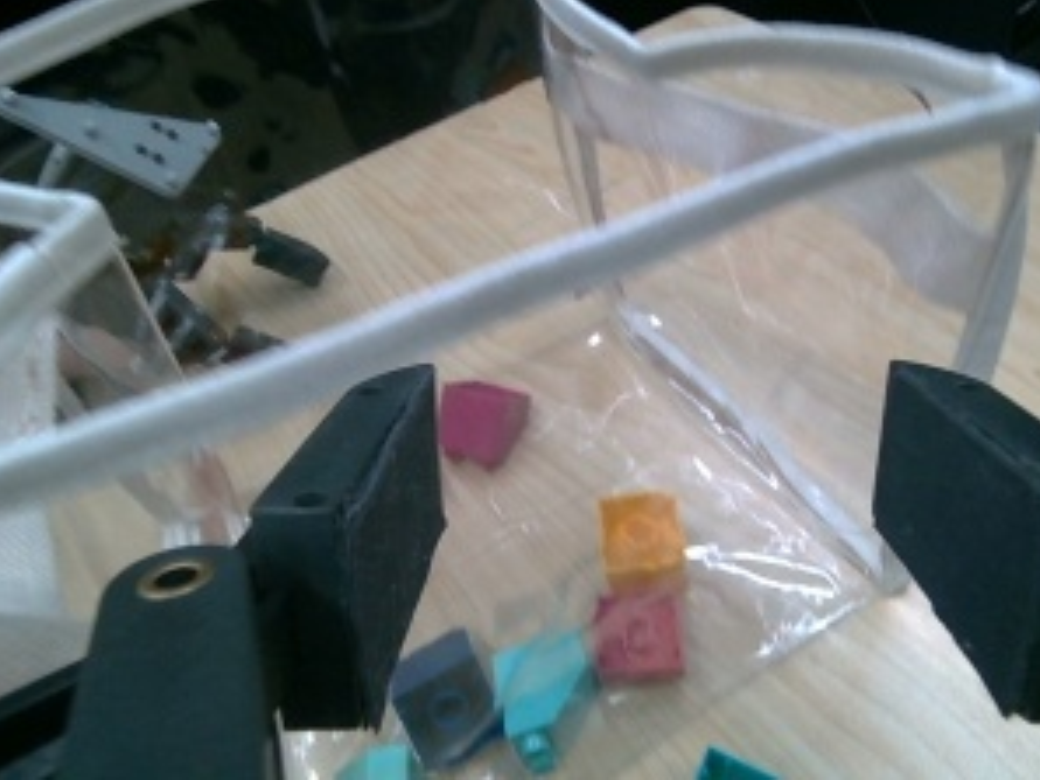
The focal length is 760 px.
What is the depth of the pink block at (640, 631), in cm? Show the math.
Actual span ≈ 3.0 cm
Opposite edges: (640, 596), (640, 680)
Apparent span = 680 - 596 = 84 px
Distance = focal length * actual span / apparent span = 760 * 3.0 / 84 = 27.1 cm
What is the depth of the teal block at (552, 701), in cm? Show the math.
Actual span ≈ 3.1 cm
Opposite edges: (504, 712), (593, 693)
Apparent span = sqrt((593 - 504)^2 + (712 - 693)^2) = 91 px
Distance = focal length * actual span / apparent span = 760 * 3.1 / 91 = 25.9 cm
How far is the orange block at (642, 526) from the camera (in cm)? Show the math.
Actual span ≈ 3.8 cm
Opposite edges: (640, 493), (646, 587)
Apparent span = sqrt((646 - 640)^2 + (587 - 493)^2) = 94 px
Distance = focal length * actual span / apparent span = 760 * 3.8 / 94 = 30.7 cm
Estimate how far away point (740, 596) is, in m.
0.299
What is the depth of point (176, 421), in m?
0.109
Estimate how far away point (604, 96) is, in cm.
24.3
